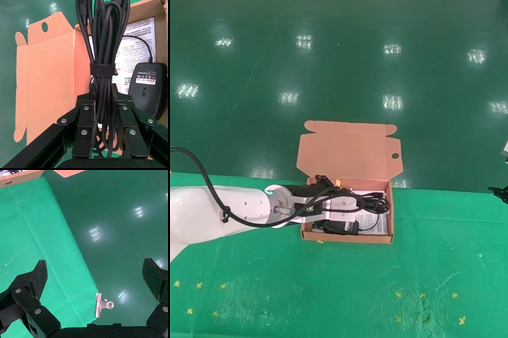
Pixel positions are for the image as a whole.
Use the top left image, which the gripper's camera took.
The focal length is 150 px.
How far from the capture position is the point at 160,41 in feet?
0.78

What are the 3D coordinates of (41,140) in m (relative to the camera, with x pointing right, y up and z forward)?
(-0.025, -0.034, 0.092)

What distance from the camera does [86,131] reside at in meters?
0.10

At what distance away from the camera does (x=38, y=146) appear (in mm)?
87

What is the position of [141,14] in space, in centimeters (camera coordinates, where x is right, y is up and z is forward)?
(9.4, 11.4, 24.3)

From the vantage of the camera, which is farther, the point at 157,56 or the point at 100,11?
the point at 157,56

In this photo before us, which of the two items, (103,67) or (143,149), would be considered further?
(103,67)

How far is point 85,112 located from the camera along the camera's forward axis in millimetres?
116

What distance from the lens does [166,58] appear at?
0.23 m

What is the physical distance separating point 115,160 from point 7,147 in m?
0.60

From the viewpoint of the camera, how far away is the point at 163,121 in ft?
0.76

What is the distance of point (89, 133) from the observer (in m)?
0.09

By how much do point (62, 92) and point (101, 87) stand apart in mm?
228

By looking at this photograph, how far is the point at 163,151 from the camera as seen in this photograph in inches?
3.54

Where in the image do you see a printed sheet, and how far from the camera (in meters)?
(134, 45), 0.266 meters

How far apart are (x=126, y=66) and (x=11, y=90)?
17.45 inches

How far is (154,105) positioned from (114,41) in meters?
0.14

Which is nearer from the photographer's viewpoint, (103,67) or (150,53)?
(103,67)
